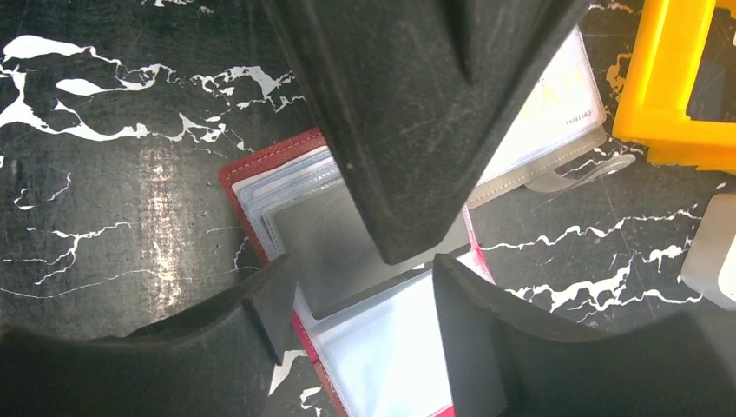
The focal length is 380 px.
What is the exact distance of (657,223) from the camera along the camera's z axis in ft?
0.80

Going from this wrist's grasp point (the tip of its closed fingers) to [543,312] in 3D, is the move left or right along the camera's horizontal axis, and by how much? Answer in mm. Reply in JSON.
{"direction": "right", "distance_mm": 47}

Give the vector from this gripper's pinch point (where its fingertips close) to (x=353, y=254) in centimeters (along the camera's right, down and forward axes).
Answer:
(0.1, 0.2, 2.3)

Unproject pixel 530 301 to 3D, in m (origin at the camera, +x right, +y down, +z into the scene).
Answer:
(0.095, 0.052, 0.220)

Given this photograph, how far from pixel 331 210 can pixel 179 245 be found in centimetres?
6.9

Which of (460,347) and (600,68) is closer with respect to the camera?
(460,347)

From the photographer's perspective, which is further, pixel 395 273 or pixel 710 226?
pixel 710 226

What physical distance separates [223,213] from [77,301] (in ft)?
0.23

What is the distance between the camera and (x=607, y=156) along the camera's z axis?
22.9 centimetres

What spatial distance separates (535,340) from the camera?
6.0 cm

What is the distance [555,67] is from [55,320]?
26.4 centimetres

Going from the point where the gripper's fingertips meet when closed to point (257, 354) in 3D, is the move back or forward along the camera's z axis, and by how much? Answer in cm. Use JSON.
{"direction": "back", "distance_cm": 5.5}

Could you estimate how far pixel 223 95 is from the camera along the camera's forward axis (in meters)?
0.17

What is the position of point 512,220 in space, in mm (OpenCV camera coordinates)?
(81, 4, 213)

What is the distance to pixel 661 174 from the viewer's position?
0.24 m

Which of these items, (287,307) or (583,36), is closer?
(287,307)

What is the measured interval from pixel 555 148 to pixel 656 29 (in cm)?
7.5

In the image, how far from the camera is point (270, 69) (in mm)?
171

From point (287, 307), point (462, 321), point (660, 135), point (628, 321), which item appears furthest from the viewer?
point (628, 321)

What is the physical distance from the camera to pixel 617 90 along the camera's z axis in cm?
22.8

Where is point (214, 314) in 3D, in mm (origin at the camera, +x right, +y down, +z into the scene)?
(-35, 23, 84)

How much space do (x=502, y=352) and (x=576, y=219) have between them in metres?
0.18

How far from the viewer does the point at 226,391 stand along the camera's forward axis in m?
0.07

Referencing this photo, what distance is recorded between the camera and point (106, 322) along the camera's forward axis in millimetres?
159

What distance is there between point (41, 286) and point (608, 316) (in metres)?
0.30

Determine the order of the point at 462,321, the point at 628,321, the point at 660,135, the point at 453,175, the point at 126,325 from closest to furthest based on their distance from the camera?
the point at 453,175 → the point at 462,321 → the point at 126,325 → the point at 660,135 → the point at 628,321

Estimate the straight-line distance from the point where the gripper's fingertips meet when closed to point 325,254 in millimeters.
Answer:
22
